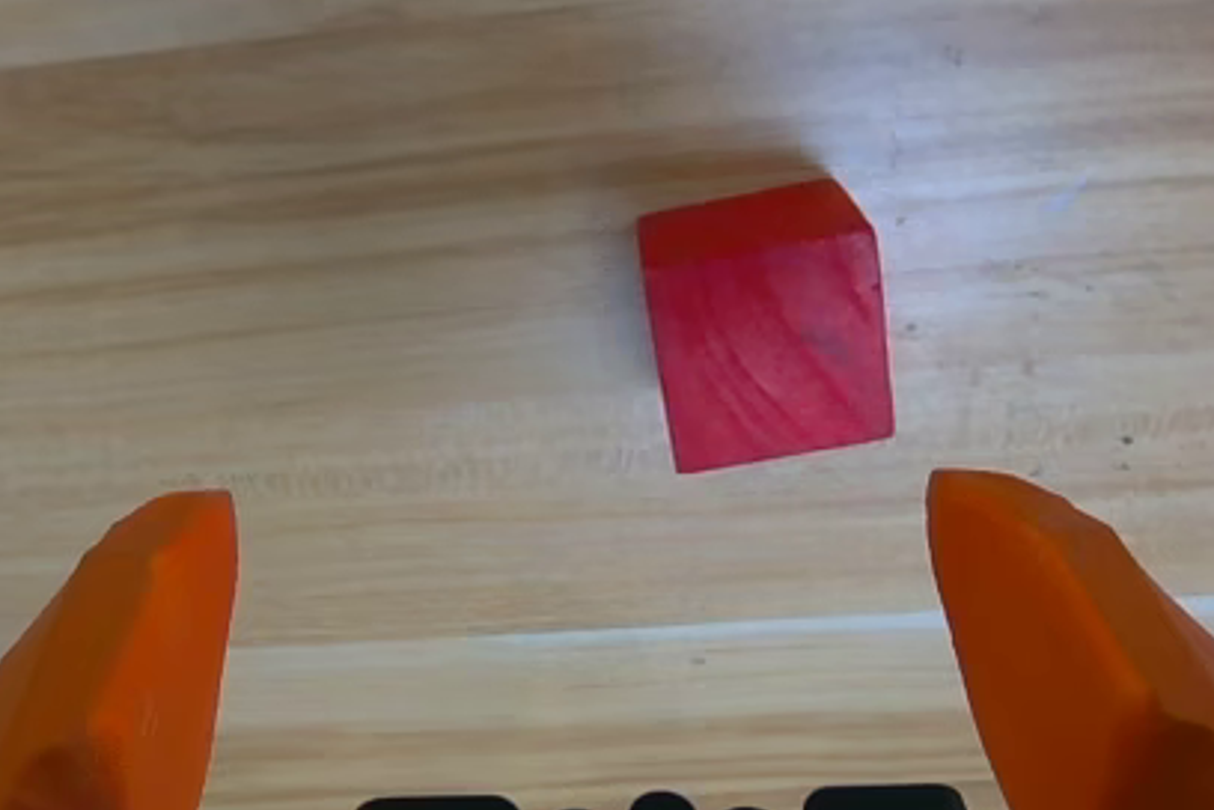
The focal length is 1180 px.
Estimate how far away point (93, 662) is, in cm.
10.2
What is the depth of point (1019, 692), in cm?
11.8
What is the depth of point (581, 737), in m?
0.294
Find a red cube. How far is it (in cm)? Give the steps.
Location: (763, 284)
Opposite edges: (656, 344), (882, 304)
Size in pixels = √((882 − 656)² + (344 − 304)²) = 230 px
Real size ≈ 3.9 cm
Distance from the camera = focal length × real size ÷ size in pixels = 1180 × 3.9 ÷ 230 = 20.0 cm
